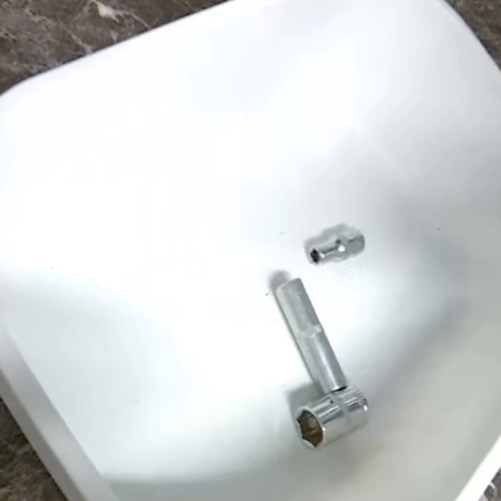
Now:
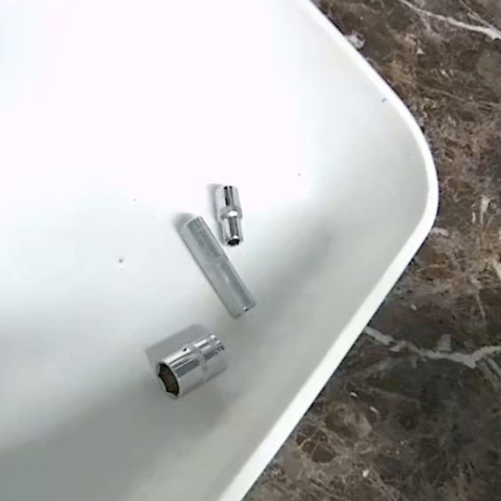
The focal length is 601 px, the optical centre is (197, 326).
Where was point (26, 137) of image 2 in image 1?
[189, 154]
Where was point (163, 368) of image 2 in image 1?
[305, 415]
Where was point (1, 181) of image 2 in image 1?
[163, 195]
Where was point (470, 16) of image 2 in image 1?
out of view
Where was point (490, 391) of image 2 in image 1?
out of view
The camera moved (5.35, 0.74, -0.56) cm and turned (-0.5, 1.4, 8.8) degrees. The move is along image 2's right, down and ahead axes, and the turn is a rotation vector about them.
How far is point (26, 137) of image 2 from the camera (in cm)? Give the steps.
In image 1: (189, 154)
Lens distortion: small, but non-square pixels can throw off triangulation
Depth ≈ 25.8 cm
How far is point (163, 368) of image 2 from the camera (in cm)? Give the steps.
In image 1: (305, 415)
Lens distortion: small, but non-square pixels can throw off triangulation
Depth ≈ 24.0 cm
